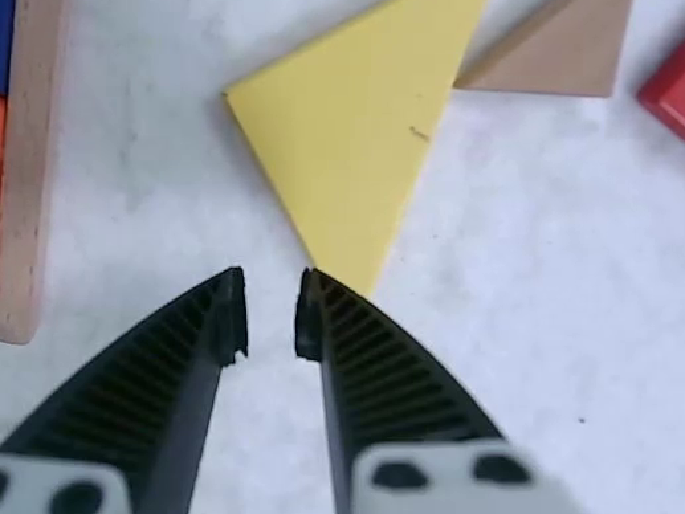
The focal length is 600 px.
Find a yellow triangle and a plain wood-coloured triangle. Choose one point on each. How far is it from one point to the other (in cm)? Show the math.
Yellow triangle: pixel (372, 135), depth ≈ 13.5 cm
Plain wood-coloured triangle: pixel (562, 36), depth ≈ 12.6 cm
Gap in the image plane ≈ 4.3 cm
Depth gap = 13.5 - 12.6 = 0.9 cm
Straight-line distance = sqrt(gap in the image plane^2 + depth gap^2) = sqrt(4.3^2 + 0.9^2) = 4.4 cm
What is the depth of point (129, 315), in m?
0.156
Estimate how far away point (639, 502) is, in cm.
16.7
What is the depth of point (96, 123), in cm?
14.3
